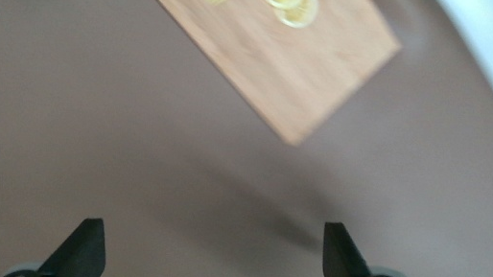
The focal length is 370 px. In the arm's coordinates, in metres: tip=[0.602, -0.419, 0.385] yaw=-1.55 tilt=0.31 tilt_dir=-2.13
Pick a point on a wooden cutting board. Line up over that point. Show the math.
Wooden cutting board: at (293, 74)
Going straight down, the gripper lands at: (159, 79)
Offset right in the image ≈ 0.201 m
Offset up in the image ≈ -0.003 m
Image right, in the arm's axes = (cos(yaw), sin(yaw)) = (cos(-1.55), sin(-1.55)) = (0.021, -1.000)
Image up, in the arm's axes = (-sin(yaw), cos(yaw)) = (1.000, 0.021)
Move = offset right × image right + offset up × image up = 0.201 × (0.021, -1.000) + (-0.003) × (1.000, 0.021) = (0.001, -0.201) m
Goal = tip + move = (0.602, -0.419) + (0.001, -0.201) = (0.603, -0.620) m
Length of the move = √(0.001² + (-0.201)²) = 0.201 m
Lined up before the move (within 0.02 m)? 0.201 ≥ 0.02, so no
